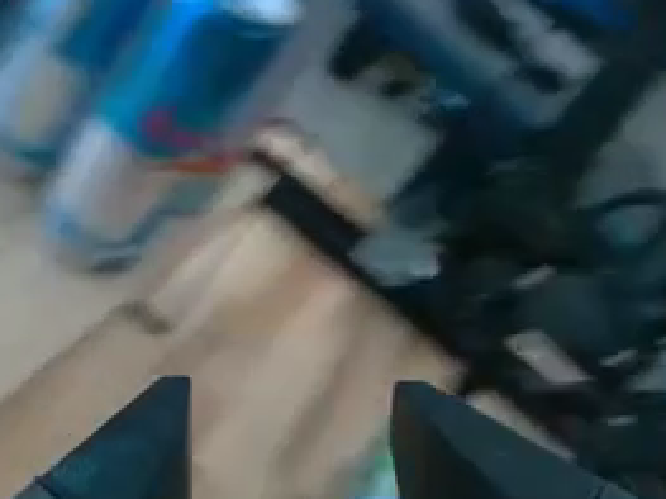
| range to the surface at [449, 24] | 115 centimetres |
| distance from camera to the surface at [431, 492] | 9 centimetres |
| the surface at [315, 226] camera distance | 80 centimetres |
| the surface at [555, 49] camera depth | 128 centimetres |
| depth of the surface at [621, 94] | 72 centimetres |
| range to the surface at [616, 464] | 80 centimetres |
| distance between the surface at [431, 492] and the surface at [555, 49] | 127 centimetres |
